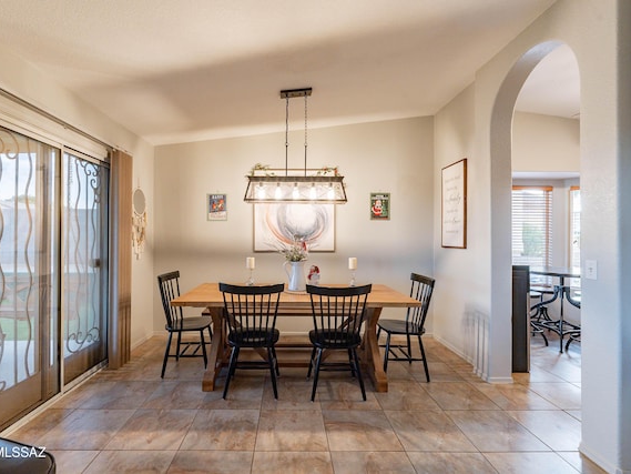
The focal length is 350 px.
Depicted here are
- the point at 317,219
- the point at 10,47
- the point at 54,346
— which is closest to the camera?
the point at 10,47

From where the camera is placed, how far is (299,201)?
343 centimetres

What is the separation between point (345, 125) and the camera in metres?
4.54

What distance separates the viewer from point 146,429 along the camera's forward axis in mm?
2315

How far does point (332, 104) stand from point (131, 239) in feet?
8.53

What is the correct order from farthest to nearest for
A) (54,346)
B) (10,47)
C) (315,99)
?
(315,99)
(54,346)
(10,47)

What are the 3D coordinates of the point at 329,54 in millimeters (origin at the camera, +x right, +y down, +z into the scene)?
(108, -1401, 2675)

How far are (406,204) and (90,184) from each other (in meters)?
3.58

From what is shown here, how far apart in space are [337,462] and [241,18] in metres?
2.70

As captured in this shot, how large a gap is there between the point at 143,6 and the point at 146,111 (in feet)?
5.39

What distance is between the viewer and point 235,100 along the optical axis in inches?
132

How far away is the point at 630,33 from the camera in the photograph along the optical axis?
1902mm

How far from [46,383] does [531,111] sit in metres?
5.91

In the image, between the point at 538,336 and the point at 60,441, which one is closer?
the point at 60,441

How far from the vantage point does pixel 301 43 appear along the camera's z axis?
2461mm

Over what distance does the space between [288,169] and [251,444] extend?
319 cm

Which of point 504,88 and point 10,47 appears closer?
point 10,47

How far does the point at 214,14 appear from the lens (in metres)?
2.03

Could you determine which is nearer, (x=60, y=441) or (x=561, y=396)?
(x=60, y=441)

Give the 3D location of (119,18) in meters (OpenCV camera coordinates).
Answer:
(-1.13, -1.26, 1.96)

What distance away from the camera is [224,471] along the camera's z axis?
1909 millimetres

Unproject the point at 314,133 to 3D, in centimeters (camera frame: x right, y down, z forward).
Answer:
(-2, -135, 454)

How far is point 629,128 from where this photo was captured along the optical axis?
6.26ft
